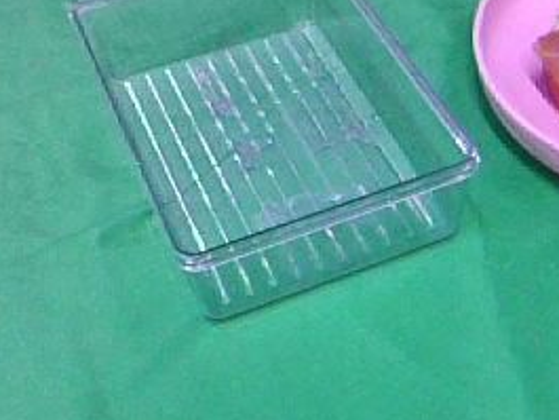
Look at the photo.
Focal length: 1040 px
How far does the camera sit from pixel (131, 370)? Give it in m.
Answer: approx. 0.432 m
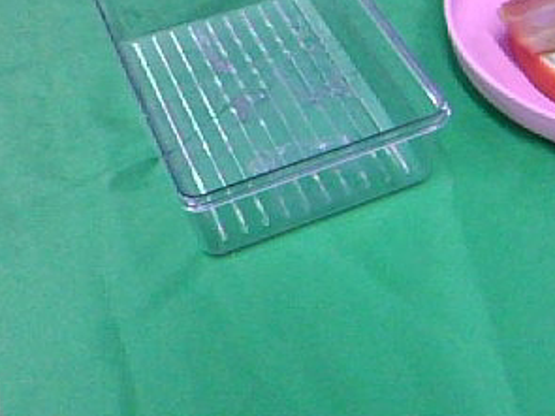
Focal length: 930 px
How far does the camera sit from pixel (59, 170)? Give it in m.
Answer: approx. 0.491 m
